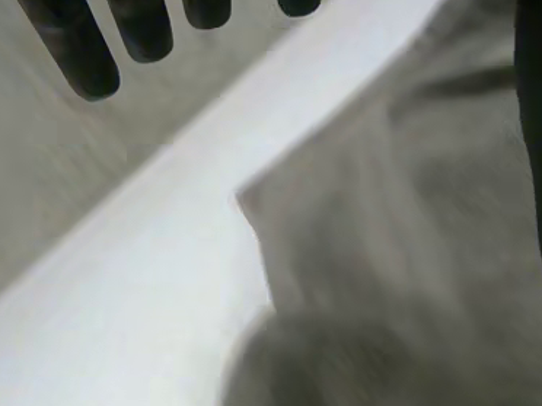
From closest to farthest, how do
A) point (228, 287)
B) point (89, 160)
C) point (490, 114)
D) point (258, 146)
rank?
point (490, 114)
point (228, 287)
point (258, 146)
point (89, 160)

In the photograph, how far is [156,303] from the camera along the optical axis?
1.441 feet

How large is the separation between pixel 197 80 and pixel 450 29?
419mm

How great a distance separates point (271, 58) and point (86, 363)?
0.496 meters

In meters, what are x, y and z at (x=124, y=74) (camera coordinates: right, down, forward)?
(-0.181, -0.159, 0.730)

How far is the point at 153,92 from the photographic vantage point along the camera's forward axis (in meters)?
0.755

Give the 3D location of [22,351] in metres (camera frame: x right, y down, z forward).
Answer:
(-0.220, 0.133, 0.521)

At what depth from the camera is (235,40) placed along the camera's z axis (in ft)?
2.634

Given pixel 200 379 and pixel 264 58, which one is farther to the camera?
pixel 264 58

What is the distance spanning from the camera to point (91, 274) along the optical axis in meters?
0.565

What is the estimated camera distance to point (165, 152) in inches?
29.00

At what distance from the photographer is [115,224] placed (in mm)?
635

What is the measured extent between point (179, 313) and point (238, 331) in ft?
0.243

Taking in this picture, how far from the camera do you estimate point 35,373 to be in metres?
0.471

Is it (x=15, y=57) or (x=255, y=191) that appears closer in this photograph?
(x=255, y=191)

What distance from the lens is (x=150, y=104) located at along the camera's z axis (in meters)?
0.754

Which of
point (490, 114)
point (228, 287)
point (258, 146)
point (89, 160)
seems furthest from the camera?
point (89, 160)

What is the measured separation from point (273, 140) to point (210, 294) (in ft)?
0.655

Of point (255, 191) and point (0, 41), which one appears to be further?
point (0, 41)

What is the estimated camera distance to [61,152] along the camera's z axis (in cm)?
70.7

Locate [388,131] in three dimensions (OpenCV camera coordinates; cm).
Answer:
(7.7, -4.7, 37.3)

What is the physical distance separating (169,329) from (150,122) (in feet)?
1.360

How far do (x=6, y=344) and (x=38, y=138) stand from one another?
0.819ft
